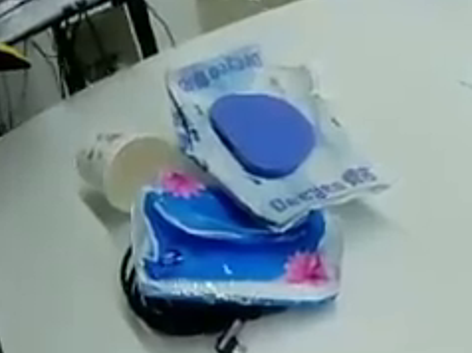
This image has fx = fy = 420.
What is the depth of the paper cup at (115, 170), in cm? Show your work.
True size ~ 7.0 cm
Opposite edges: (96, 190), (152, 134)
Apparent size = sqrt((152 - 96)**2 + (190 - 134)**2) = 79 px
Distance from the camera = focal length * true size / apparent size = 420 * 7.0 / 79 = 37.2 cm
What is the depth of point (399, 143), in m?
0.392
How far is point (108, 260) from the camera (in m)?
0.337
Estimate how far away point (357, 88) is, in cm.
48.4
